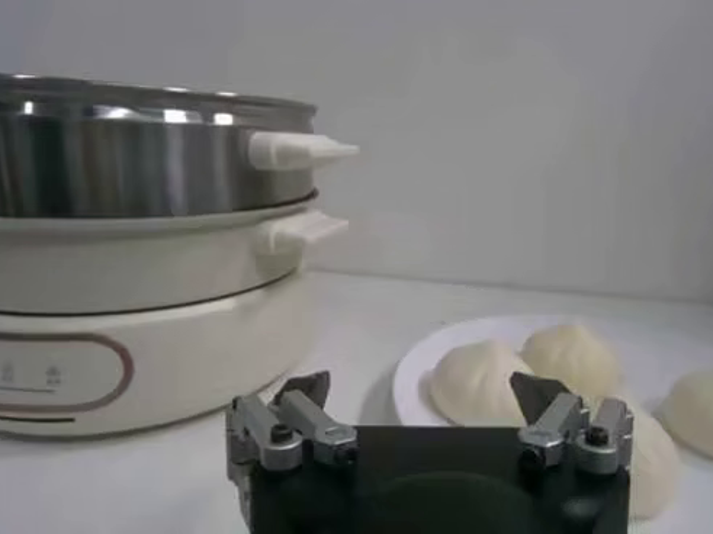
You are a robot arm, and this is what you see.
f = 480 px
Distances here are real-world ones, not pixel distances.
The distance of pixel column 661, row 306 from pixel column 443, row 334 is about 34.5 cm.
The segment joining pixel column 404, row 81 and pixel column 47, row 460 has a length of 53.7 cm.
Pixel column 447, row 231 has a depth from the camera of 66.1 cm.
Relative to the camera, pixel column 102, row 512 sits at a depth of 27.6 cm.
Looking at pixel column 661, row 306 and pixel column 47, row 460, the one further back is pixel column 661, row 306.
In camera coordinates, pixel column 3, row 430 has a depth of 33.6 cm.
